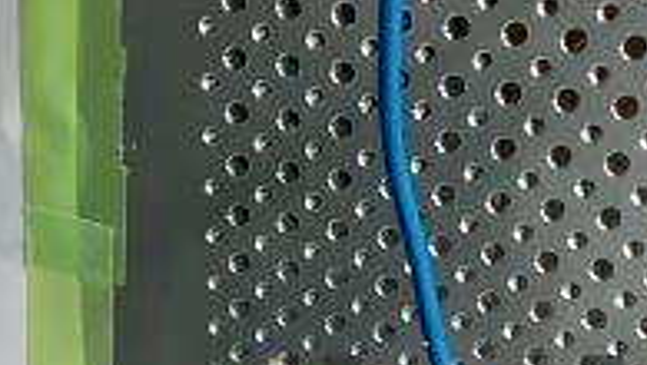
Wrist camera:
<question>At what distance from the camera does the surface at [154, 97] appear? Tell me briefly.</question>
<answer>Around 38.6 cm.</answer>
<question>Range to the surface at [270, 287]? Tell me briefly.</question>
<answer>Close to 39.8 cm.</answer>
<question>Tell me whether the surface at [21, 174] is closer to the camera than the surface at [572, 24].</question>
<answer>no</answer>
<question>What is the Euclidean distance between the surface at [21, 174] and the surface at [413, 346]? Tell me briefly.</question>
<answer>Best guess: 16.9 cm.</answer>
<question>Need depth of the surface at [267, 34] from the camera. Tell me briefly.</question>
<answer>36.8 cm or so.</answer>
<question>If I'm looking through this camera, how far away is the surface at [413, 346]? Tell me briefly.</question>
<answer>Approximately 38.2 cm.</answer>
